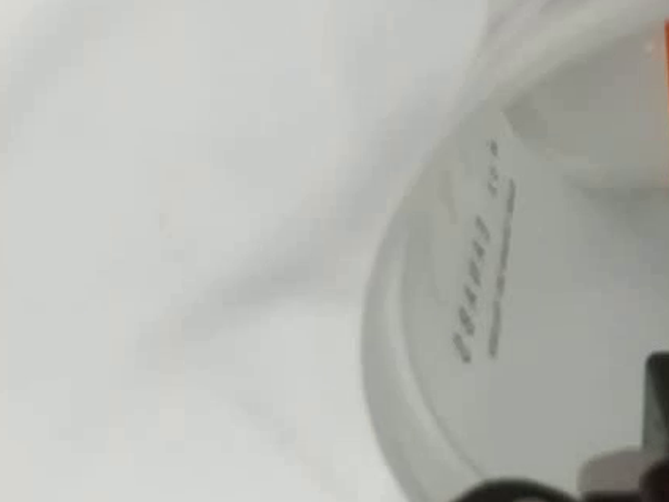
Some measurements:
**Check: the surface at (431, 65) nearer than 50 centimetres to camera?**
Yes.

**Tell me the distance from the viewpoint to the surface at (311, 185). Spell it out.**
Twenty-five centimetres.

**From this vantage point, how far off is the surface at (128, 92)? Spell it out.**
Twenty-five centimetres.

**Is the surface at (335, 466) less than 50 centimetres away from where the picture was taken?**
Yes.

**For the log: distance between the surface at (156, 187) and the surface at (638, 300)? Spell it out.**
Eleven centimetres.

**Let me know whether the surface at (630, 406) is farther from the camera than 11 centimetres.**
Yes.

